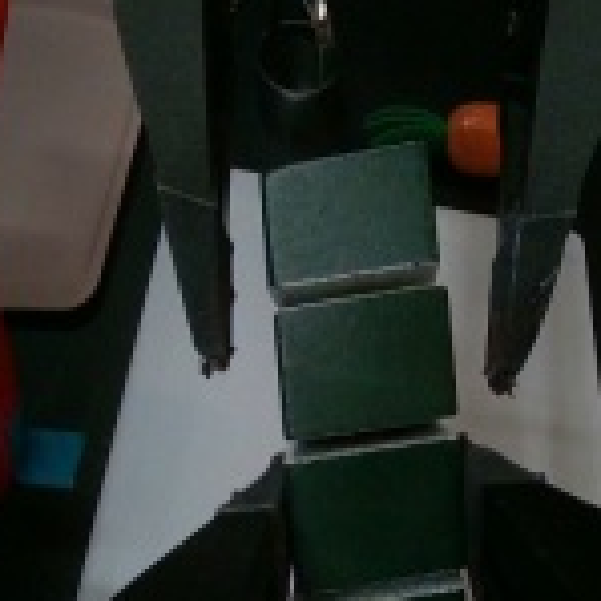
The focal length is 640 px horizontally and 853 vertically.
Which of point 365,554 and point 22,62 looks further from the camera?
point 22,62

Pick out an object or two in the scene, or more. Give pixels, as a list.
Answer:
- roll (369,421)

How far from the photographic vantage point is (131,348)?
1.147 ft

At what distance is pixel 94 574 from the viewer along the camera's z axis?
29.6cm

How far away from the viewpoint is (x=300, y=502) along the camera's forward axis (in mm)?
124

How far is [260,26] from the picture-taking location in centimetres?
46.5

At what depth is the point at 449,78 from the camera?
0.455m

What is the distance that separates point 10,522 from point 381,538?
243 millimetres

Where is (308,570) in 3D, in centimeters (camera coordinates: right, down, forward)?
(0.2, 4.1, 12.4)

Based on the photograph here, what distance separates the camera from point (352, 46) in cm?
46.4

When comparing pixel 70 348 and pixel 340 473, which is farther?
pixel 70 348

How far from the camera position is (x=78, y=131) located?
0.413m

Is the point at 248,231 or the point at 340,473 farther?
the point at 248,231

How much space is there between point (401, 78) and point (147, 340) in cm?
22.7

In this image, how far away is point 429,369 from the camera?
12.4cm

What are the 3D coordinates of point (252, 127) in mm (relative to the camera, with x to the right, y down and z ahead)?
(-30, -84, 424)

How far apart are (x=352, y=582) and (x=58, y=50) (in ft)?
1.303

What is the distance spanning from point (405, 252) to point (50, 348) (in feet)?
0.891
